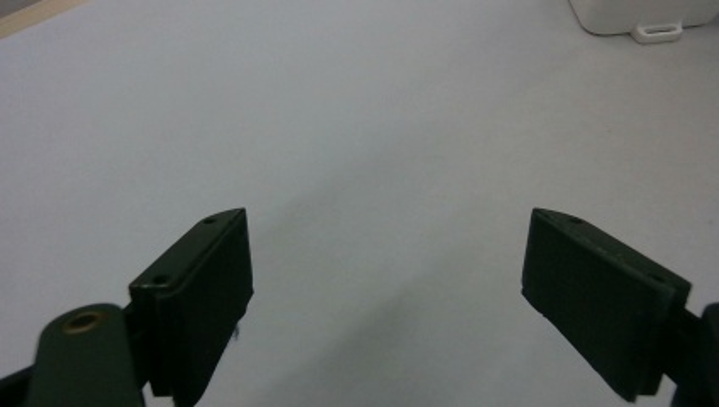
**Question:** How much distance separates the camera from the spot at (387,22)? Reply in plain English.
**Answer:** The spot at (387,22) is at a depth of 0.248 m.

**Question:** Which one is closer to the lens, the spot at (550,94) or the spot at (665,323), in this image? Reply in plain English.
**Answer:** Of the two, the spot at (550,94) and the spot at (665,323), the one nearest the camera is the spot at (665,323).

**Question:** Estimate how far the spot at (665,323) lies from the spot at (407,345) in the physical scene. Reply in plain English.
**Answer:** The straight-line distance between the spot at (407,345) and the spot at (665,323) is 0.092 m.

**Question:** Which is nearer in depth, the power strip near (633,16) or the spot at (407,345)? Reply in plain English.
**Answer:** Of the power strip near (633,16) and the spot at (407,345), the shallower in depth is the spot at (407,345).

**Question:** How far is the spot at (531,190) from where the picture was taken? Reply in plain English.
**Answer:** From the viewpoint of this photo, the spot at (531,190) is 0.170 m away.

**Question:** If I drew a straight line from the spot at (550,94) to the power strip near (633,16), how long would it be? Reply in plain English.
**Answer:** In the real scene, the spot at (550,94) and the power strip near (633,16) are separated by 0.070 m, point to point.

